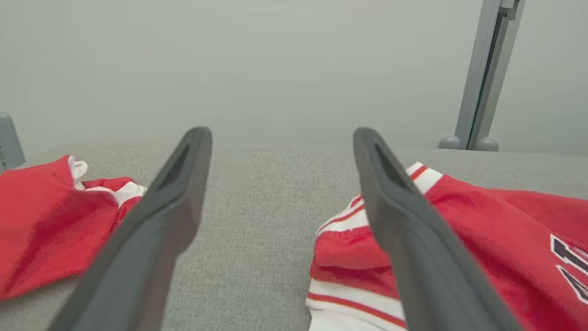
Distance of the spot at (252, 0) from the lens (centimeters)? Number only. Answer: 62.3
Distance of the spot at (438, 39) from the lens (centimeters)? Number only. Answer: 62.9
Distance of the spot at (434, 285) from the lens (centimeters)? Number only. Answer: 6.7
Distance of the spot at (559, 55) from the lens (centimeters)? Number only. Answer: 62.3
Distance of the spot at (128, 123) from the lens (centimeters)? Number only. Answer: 78.3
